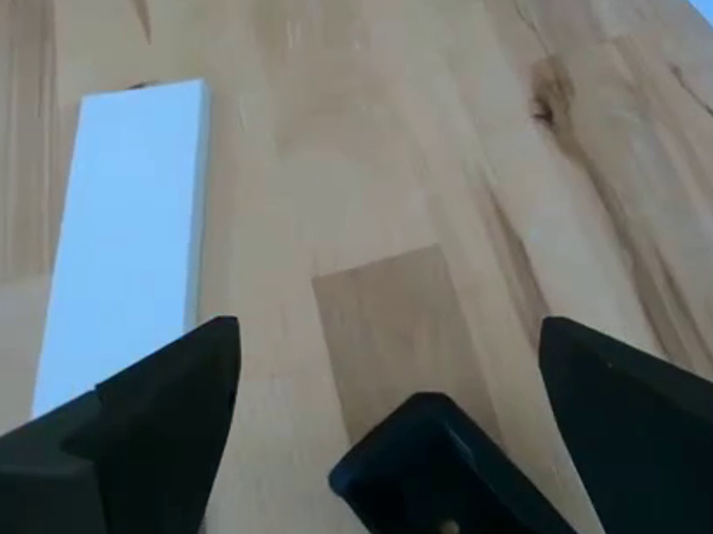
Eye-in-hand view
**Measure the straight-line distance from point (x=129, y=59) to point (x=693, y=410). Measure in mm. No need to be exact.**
about 234 millimeters

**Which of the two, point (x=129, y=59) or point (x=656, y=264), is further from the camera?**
point (x=129, y=59)

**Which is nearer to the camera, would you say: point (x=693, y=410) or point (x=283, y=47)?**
point (x=693, y=410)

